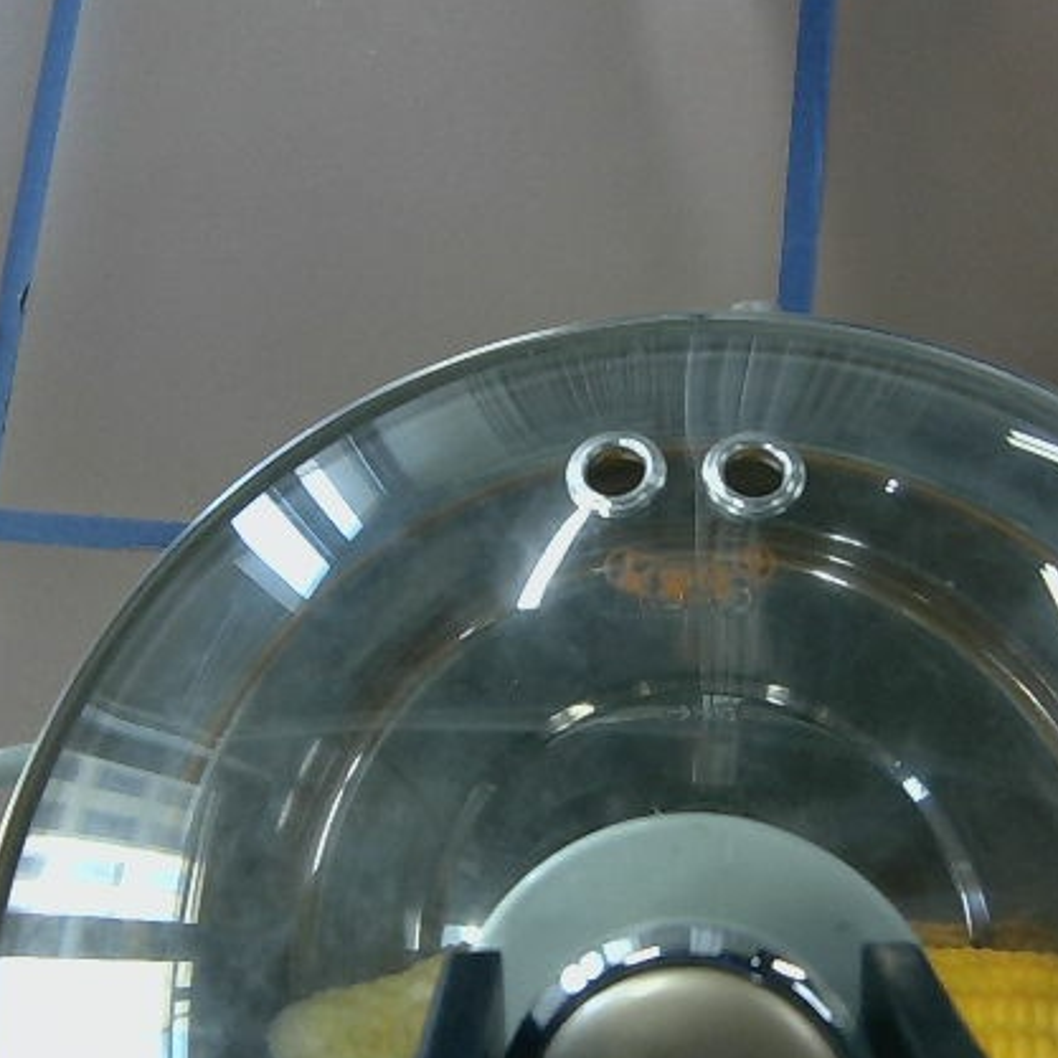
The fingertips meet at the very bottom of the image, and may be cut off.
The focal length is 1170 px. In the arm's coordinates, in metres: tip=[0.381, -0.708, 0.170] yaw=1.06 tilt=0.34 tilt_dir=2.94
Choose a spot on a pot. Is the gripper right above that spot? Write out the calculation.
Pot: at (594, 640)
Going straight down, the gripper lands at: (681, 1011)
Gap right in the image ≈ -0.016 m
Gap up in the image ≈ 0.059 m
Image right, in the arm's axes = (cos(yaw), sin(yaw)) = (cos(1.06), sin(1.06)) = (0.489, 0.872)
Image up, in the arm's axes = (-sin(yaw), cos(yaw)) = (-0.872, 0.489)
Move = gap right × image right + gap up × image up = -0.016 × (0.489, 0.872) + 0.059 × (-0.872, 0.489) = (-0.059, 0.015) m
Target = tip + move = (0.381, -0.708) + (-0.059, 0.015) = (0.322, -0.693) m
Distance to move = √((-0.059)² + 0.015²) = 0.061 m
Lined up (within 0.02 m)? 0.061 ≥ 0.02, so no
